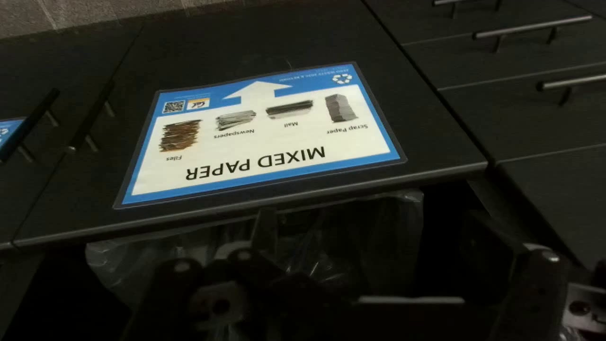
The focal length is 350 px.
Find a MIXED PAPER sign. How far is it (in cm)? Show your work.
Location: (265, 137)
Endpoints: (138, 150), (376, 111)
Span in the image = sqrt((376 - 138)^2 + (150 - 111)^2) = 241 px
True span ≈ 28.1 cm
Distance from the camera = focal length * true span / span in the image = 350 * 28.1 / 241 = 40.8 cm
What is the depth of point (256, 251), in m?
0.119
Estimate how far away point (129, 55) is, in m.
0.615
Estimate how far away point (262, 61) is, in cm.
54.3
